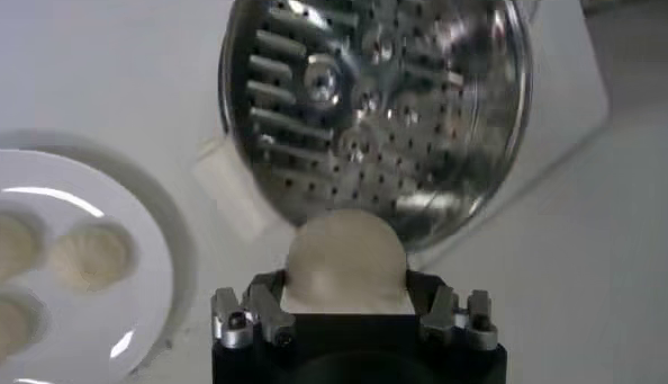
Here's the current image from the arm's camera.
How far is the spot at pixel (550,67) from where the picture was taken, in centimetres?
Around 64.0 centimetres
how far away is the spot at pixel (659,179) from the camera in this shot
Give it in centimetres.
Around 54.3 centimetres
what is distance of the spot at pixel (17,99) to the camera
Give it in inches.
Around 15.9 inches
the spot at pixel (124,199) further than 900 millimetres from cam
Nope
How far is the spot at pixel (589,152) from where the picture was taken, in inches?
Around 26.7 inches
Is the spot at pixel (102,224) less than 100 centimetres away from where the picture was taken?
Yep
